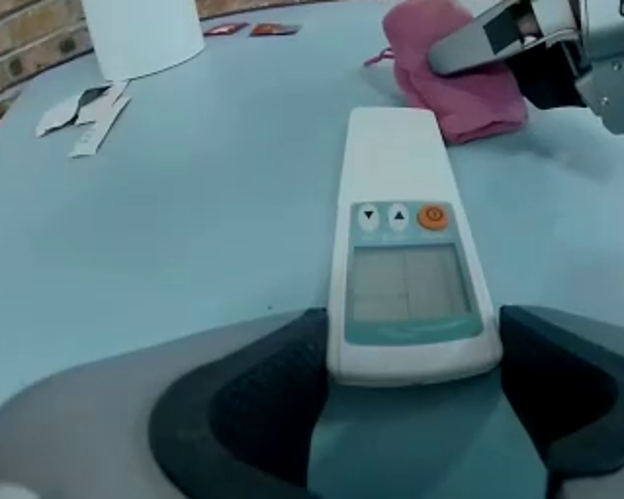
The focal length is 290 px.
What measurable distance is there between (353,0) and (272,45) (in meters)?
0.362

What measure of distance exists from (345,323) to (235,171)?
119mm

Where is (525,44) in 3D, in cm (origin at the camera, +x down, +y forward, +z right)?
(-11.2, 10.8, 11.4)

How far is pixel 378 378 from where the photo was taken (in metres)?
0.092

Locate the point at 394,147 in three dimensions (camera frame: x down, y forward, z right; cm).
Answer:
(-5.6, 15.4, 4.4)

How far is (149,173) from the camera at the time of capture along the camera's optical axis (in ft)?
0.630

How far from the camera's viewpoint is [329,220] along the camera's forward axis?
0.147m

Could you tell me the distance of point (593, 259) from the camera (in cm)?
10.0

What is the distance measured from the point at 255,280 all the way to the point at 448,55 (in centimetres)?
17.9

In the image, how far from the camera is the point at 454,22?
0.150 meters

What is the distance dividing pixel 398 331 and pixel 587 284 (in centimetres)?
8.9

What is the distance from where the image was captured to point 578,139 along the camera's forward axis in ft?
0.470

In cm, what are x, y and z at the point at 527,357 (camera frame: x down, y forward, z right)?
(3.4, 7.0, 5.6)

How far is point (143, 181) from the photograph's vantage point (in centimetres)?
18.8

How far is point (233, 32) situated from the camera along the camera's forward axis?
1.258 ft

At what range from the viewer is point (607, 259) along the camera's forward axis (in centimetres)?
9.7

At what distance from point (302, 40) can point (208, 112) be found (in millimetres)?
195

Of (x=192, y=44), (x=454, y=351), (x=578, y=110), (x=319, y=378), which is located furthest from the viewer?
(x=192, y=44)

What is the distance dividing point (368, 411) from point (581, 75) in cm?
20.0

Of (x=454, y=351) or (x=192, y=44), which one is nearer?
(x=454, y=351)

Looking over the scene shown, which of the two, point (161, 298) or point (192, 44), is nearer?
point (161, 298)

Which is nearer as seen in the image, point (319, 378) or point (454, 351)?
point (454, 351)

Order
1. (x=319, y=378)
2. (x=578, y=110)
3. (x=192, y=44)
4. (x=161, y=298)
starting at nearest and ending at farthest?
(x=319, y=378), (x=161, y=298), (x=578, y=110), (x=192, y=44)
